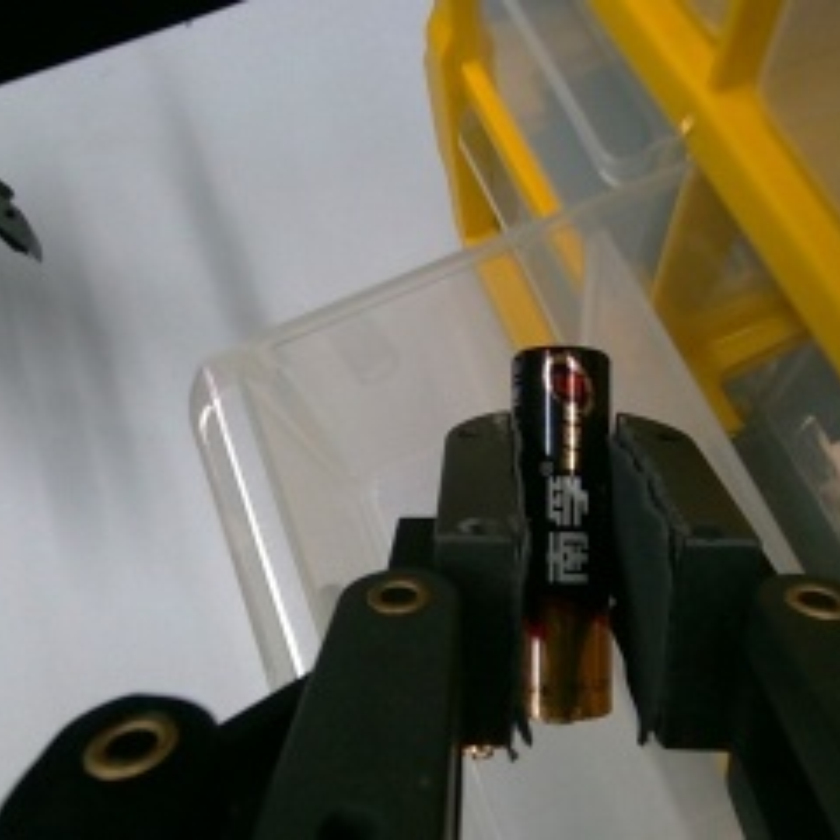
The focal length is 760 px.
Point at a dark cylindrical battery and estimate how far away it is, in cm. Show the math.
Location: (561, 376)
Opposite edges: (561, 348), (561, 719)
Span in pixels = 719 − 348 = 371 px
Physical span ≈ 4.8 cm
Depth = focal length × physical span / span in pixels = 760 × 4.8 / 371 = 9.8 cm
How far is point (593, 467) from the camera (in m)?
0.10
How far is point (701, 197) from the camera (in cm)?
14.5
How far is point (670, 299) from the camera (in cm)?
18.5
